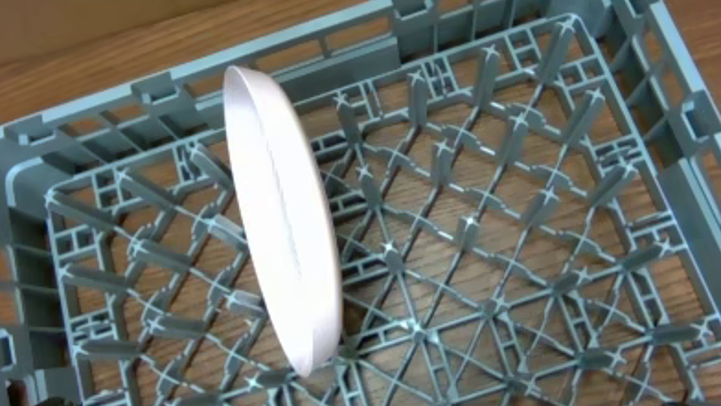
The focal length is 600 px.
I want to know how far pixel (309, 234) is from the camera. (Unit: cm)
Around 28.7 centimeters.

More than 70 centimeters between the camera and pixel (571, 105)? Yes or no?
No.

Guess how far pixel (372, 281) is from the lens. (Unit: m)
Around 0.449 meters.

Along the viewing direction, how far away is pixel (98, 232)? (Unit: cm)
Around 48.1 centimeters.

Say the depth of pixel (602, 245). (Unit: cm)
Around 44.3 centimeters.

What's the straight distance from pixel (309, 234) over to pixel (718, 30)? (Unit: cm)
Around 40.5 centimeters.

